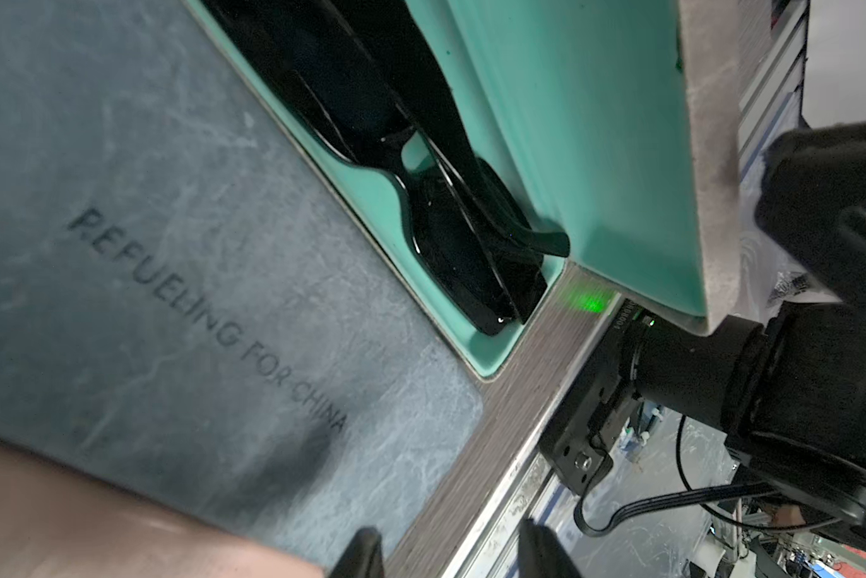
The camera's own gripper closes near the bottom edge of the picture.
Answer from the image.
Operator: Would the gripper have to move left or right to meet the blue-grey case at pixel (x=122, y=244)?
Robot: left
